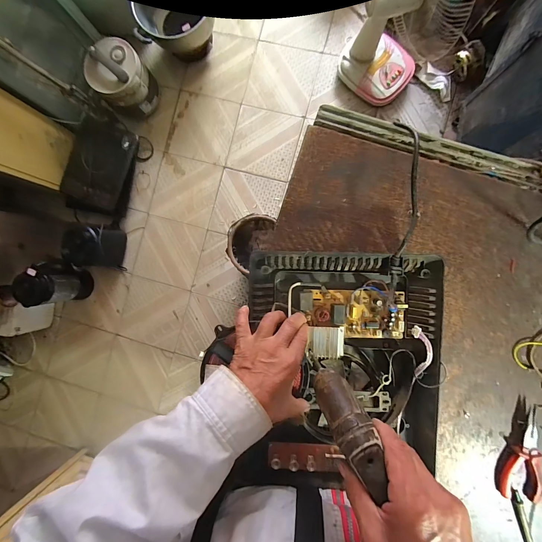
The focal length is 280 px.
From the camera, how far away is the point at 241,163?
1227 mm

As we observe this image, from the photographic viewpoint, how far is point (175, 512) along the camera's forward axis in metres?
0.256

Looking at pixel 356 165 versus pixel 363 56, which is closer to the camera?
pixel 356 165

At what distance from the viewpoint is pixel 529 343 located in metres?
0.425

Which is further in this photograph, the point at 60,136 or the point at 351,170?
the point at 60,136

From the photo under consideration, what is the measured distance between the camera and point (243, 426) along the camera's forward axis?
0.288 m

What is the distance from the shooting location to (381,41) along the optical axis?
3.730ft

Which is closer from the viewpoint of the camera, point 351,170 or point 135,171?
point 351,170

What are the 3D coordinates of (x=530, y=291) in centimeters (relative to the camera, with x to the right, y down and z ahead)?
(39.5, 3.1, 42.2)

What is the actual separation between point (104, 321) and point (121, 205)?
512mm

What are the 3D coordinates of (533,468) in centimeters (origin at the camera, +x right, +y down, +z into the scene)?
(39.3, 29.6, 41.5)

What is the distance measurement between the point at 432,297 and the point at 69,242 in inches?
47.31

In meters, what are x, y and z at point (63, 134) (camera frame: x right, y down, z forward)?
(-0.839, -0.551, 1.121)

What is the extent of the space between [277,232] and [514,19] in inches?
51.10

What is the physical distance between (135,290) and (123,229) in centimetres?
27.1

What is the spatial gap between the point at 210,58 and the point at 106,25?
16.52 inches

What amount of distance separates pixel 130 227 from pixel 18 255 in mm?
388

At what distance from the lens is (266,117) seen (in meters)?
1.231

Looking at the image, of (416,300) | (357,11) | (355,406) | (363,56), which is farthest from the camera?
(357,11)

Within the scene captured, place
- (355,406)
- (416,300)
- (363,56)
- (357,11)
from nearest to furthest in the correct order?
1. (355,406)
2. (416,300)
3. (363,56)
4. (357,11)

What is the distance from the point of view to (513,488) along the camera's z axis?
0.430 metres

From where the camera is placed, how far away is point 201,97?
1236mm

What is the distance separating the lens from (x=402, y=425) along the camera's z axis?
0.415 metres
